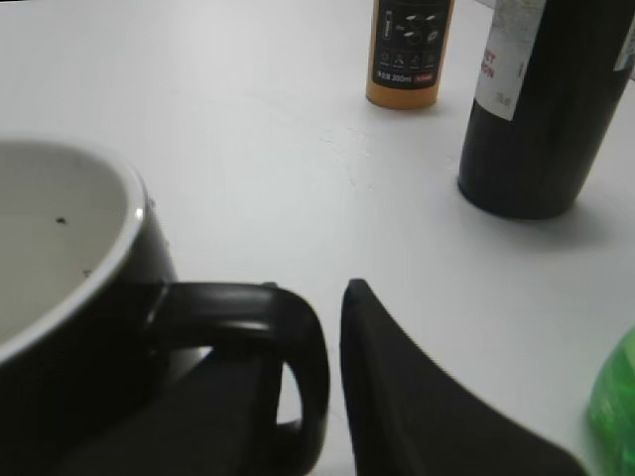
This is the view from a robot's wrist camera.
Which is closest to the camera between point (243, 358) and point (207, 158)? Reply in plain English.
For point (243, 358) versus point (207, 158), closer to the camera is point (243, 358).
How much is the distance from point (243, 358) to point (199, 133)? Reply in plain English.
The Euclidean distance from point (243, 358) to point (199, 133) measures 10.0 inches.
What distance separates point (139, 447) from the camera? Reply in plain English.
Along the camera's viewing axis, point (139, 447) is 2.4 inches out.
Pick the nearer of point (402, 138) and point (504, 181). Reply in plain English.
Of point (504, 181) and point (402, 138), the one nearer the lens is point (504, 181).
Estimate, in the real 3D scene, the distance from point (504, 181) to point (190, 436). Reply in plain English.
Point (190, 436) lies at a distance from point (504, 181) of about 7.9 inches.
